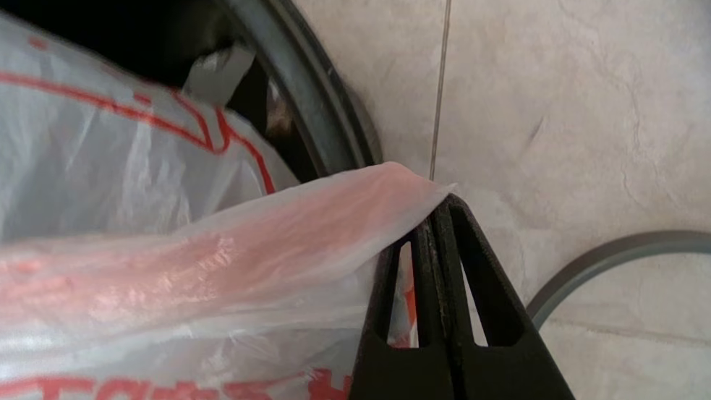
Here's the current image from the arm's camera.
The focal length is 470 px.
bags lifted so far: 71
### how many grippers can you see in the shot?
There is one gripper.

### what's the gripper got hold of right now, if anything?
It's pinching the edge of a plastic bag with red print.

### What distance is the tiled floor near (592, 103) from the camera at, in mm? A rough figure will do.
328 millimetres

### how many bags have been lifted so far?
71 bags

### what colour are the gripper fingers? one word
Black

